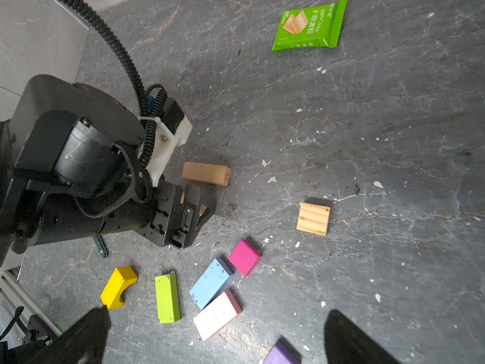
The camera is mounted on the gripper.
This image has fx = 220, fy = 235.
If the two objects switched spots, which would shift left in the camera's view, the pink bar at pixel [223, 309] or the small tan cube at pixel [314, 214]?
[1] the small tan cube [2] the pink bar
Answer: 1
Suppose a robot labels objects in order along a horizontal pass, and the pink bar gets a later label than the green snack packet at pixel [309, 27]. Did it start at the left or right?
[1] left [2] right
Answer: 2
